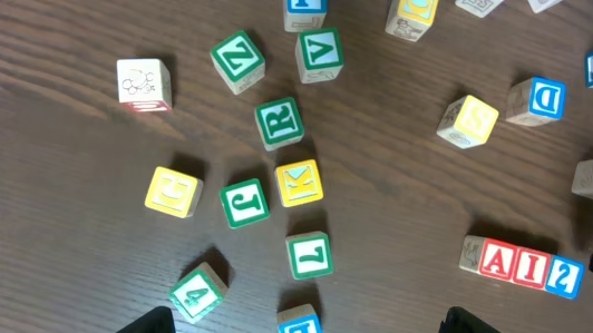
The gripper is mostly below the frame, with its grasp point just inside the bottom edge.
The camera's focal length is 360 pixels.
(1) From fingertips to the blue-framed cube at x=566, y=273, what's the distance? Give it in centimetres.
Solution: 29.2 cm in a straight line.
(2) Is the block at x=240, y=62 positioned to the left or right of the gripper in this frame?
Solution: Left!
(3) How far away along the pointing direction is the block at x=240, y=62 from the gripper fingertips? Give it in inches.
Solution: 8.3 in forward.
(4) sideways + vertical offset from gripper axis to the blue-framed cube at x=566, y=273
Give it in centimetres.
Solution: Go 21.4 cm right and 11.0 cm down.
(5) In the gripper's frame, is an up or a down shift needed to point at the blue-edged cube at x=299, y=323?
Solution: It's down in the gripper's frame.
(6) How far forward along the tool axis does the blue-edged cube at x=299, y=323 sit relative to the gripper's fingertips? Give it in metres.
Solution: 0.129 m more.
